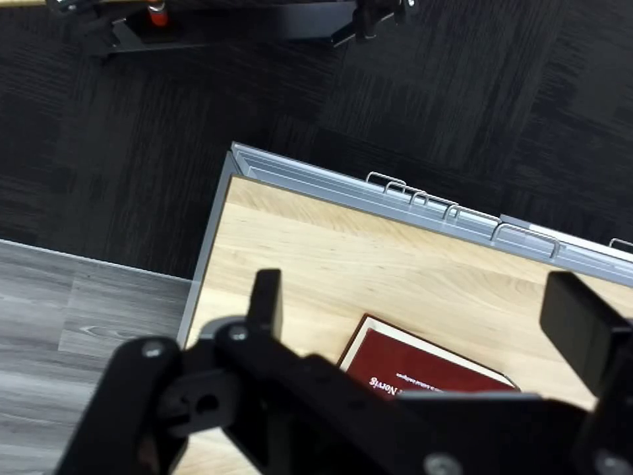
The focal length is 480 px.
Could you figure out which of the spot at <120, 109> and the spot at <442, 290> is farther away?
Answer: the spot at <120, 109>
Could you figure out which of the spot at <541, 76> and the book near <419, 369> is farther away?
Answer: the spot at <541, 76>
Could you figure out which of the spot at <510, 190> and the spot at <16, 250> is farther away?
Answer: the spot at <510, 190>
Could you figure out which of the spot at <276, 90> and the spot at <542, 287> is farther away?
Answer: the spot at <276, 90>
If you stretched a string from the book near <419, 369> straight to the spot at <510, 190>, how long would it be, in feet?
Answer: 3.7 ft
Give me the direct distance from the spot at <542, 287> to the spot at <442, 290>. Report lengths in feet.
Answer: 0.4 ft
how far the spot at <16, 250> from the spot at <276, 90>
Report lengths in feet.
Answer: 2.5 ft
